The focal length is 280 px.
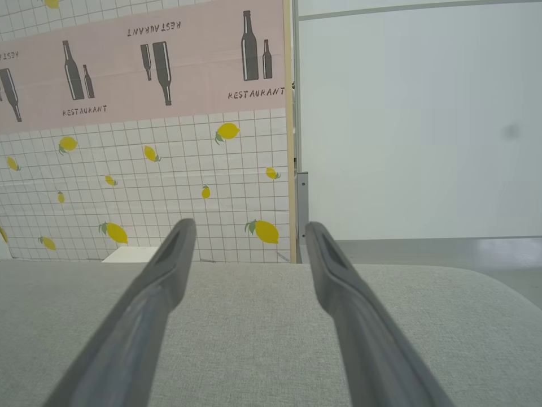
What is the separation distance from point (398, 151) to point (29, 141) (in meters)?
1.356

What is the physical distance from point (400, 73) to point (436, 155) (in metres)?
0.316

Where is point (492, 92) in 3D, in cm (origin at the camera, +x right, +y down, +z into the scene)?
(72.6, -36.4, 97.2)

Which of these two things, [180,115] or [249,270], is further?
[180,115]

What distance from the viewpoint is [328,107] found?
101.5 cm

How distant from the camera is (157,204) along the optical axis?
0.985 meters

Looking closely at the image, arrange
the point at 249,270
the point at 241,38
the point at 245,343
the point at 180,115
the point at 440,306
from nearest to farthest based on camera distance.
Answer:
the point at 245,343 → the point at 440,306 → the point at 249,270 → the point at 241,38 → the point at 180,115

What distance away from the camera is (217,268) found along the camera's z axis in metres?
0.479

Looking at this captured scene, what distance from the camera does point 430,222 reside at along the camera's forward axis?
1.129 m

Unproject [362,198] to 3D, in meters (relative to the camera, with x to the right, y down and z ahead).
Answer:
(0.347, -0.019, 1.116)

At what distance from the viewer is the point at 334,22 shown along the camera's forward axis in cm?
93.0

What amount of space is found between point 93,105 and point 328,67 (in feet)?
2.667

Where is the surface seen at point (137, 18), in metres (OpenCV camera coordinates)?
(-0.400, -0.557, 0.787)

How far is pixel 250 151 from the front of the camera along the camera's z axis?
2.965ft

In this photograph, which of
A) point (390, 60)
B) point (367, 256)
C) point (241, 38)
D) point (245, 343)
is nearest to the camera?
point (245, 343)

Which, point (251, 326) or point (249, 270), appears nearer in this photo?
point (251, 326)

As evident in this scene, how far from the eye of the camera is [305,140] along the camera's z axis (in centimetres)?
105.6

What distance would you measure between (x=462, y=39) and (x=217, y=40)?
777 millimetres

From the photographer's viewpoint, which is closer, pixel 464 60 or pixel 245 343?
pixel 245 343

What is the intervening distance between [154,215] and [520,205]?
4.400ft

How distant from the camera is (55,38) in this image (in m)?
0.809

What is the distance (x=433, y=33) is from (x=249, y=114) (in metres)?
0.646

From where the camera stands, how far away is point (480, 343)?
31.2cm
